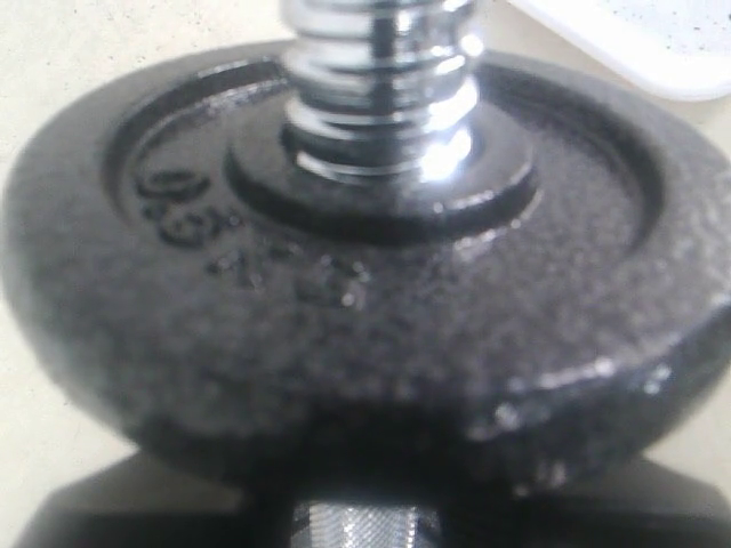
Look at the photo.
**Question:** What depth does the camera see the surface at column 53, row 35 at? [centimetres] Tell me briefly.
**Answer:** Approximately 29.7cm.

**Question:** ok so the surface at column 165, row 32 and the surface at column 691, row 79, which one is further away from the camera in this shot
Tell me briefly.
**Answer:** That would be the surface at column 165, row 32.

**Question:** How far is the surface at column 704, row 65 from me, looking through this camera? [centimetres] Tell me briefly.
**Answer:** Close to 23.6cm.

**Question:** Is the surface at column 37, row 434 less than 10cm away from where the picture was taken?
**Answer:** nope

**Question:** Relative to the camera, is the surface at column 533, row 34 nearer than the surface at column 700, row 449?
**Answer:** nope

